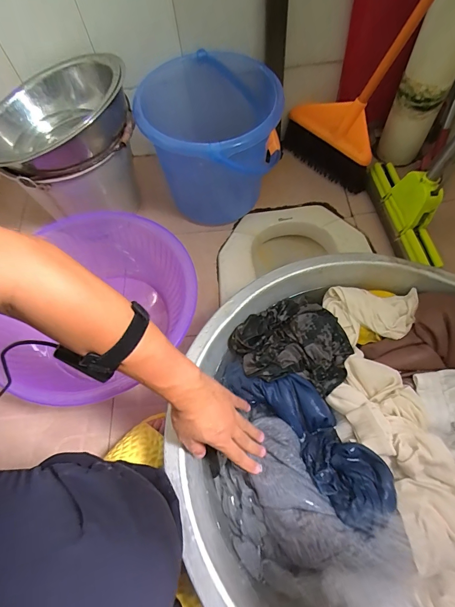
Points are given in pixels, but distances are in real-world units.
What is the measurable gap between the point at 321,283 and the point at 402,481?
0.349 metres

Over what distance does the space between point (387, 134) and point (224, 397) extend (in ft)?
2.777

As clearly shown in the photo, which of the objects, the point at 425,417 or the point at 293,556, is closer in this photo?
the point at 293,556

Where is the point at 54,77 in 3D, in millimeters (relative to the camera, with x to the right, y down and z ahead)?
(-384, -502, 742)

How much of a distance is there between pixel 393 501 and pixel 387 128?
2.903 feet

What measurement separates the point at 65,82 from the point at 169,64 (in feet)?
0.766

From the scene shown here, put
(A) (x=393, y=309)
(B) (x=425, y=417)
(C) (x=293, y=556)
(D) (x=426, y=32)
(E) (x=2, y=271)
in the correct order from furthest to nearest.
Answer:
(D) (x=426, y=32), (A) (x=393, y=309), (B) (x=425, y=417), (C) (x=293, y=556), (E) (x=2, y=271)

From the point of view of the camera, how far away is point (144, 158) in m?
1.014

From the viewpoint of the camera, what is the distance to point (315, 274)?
2.080ft

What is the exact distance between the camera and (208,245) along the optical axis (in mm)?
865

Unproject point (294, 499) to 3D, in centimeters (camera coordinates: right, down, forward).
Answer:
(9.3, 27.1, 46.3)

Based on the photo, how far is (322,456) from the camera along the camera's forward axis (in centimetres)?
49.9

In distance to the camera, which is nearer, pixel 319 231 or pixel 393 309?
pixel 393 309

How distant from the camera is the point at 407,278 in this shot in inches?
24.30

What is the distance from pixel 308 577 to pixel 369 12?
106.9cm

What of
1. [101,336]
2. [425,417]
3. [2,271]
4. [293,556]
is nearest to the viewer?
[2,271]

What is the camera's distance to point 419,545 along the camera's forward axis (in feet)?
1.478

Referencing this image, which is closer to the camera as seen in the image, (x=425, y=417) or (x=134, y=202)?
(x=425, y=417)

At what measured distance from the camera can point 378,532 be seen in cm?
44.7

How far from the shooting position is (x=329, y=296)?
64.5cm

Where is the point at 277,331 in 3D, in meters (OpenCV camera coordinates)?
(0.091, 0.051, 0.611)

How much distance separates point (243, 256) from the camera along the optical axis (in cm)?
85.1

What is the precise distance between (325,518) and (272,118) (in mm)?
696
